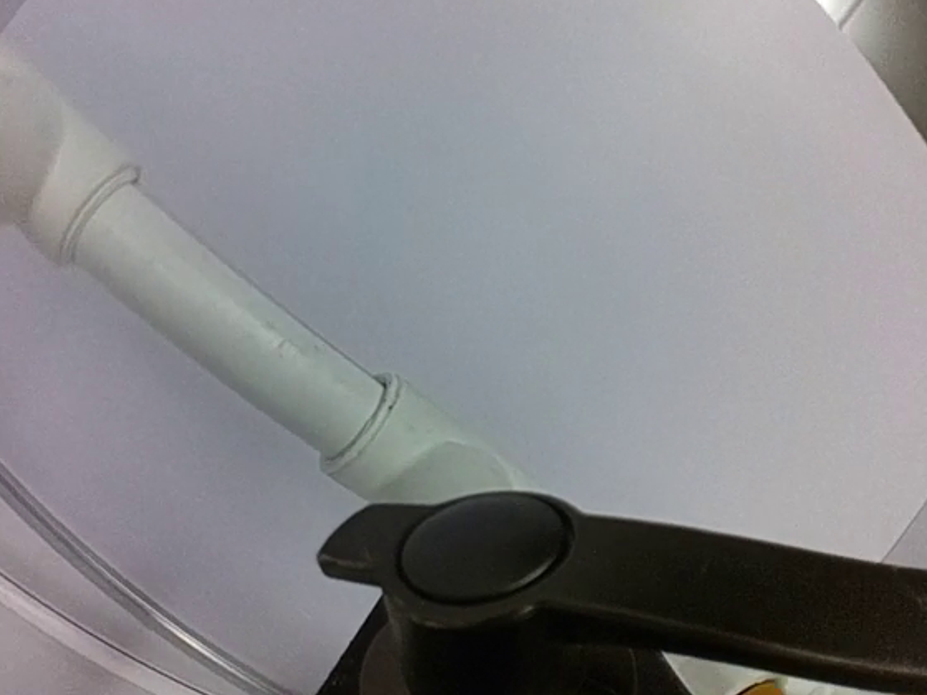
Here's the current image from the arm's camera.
To line the gripper up with the white tee fitting located at (414, 447), it needs to move 0.023 m left.
Projected onto the approach axis, the distance from the fingertips to the white tee fitting located at (414, 447) comes to 0.049 m.
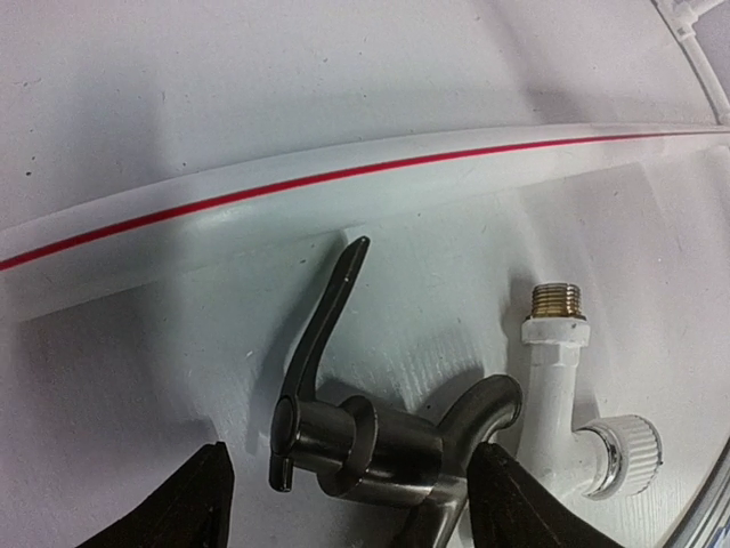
To line the gripper up with the red-striped pipe located at (343, 183), it needs to move 0.004 m left.
Projected onto the approach axis, the distance from the fingertips to the red-striped pipe located at (343, 183) comes to 0.040 m.
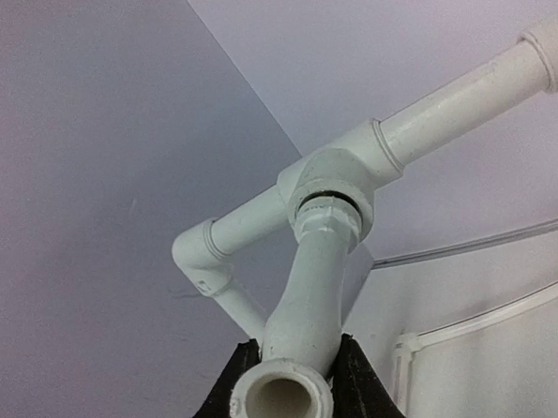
To line the gripper up with the white faucet located at (314, 288), it needs to move 0.004 m right.
Projected onto the approach axis, the distance from the fingertips to the white faucet located at (314, 288) comes to 0.010 m.
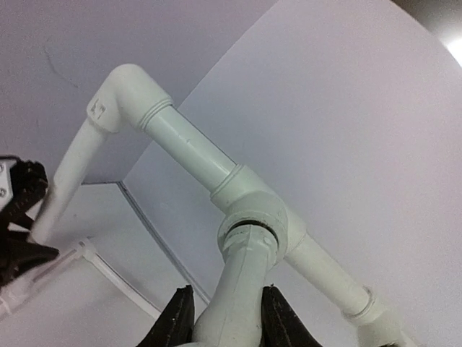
To line the gripper up with the tee fitting located at (256, 210), it needs to move 0.015 m right.
Projected onto the approach axis, the distance from the fingertips to the tee fitting located at (256, 210) comes to 0.050 m.
